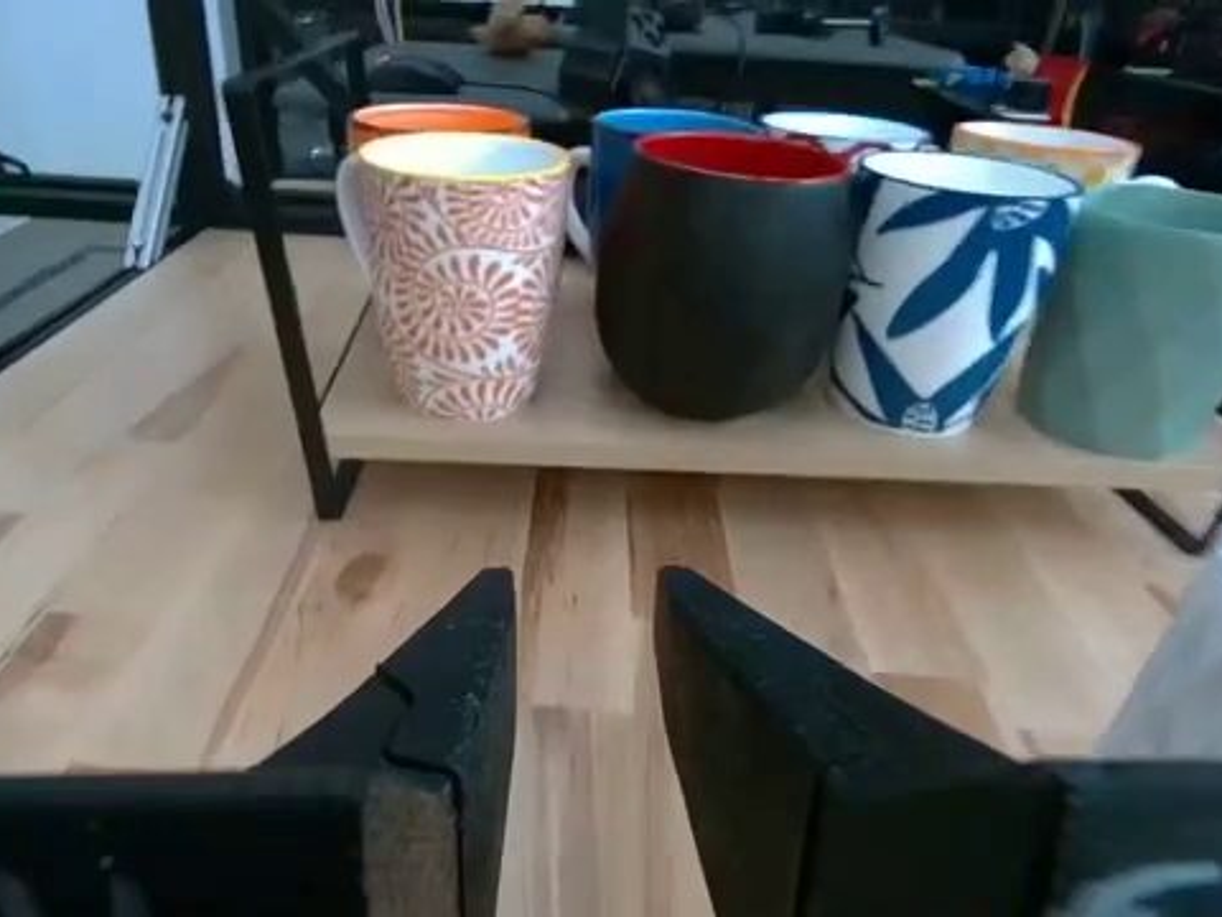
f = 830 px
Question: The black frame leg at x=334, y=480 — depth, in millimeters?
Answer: The z-distance from the camera to the black frame leg at x=334, y=480 is 362 millimeters.

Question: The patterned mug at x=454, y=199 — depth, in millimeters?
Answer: The z-distance from the camera to the patterned mug at x=454, y=199 is 292 millimeters.

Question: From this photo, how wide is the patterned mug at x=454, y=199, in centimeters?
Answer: The width across the patterned mug at x=454, y=199 works out to 7.4 centimeters.

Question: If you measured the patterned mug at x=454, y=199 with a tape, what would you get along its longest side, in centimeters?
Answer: Judging from the image, the patterned mug at x=454, y=199 is about 12.2 centimeters long.

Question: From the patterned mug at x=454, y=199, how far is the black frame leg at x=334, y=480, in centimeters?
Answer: The real-world distance between the patterned mug at x=454, y=199 and the black frame leg at x=334, y=480 is approximately 13.5 centimeters.

